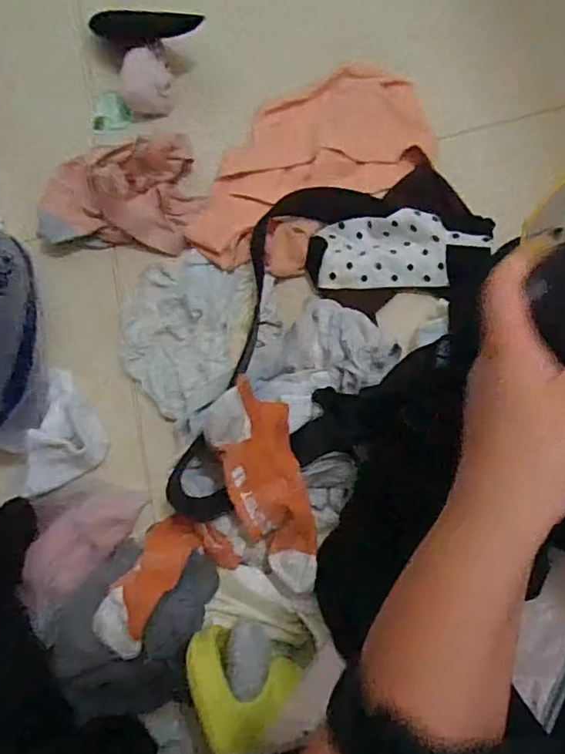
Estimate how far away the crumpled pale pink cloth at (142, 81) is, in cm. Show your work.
Edges: (146, 45), (146, 117)
Physical span ≈ 7.7 cm
Apparent span = 117 − 45 = 72 px
Focal length ≈ 570 px
Distance = focal length × physical span / apparent span = 570 × 7.7 / 72 = 61.0 cm
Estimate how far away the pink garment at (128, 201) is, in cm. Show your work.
Edges: (39, 200), (199, 200)
Physical span ≈ 15.7 cm
Apparent span = 199 − 39 = 160 px
Distance = focal length × physical span / apparent span = 570 × 15.7 / 160 = 55.9 cm
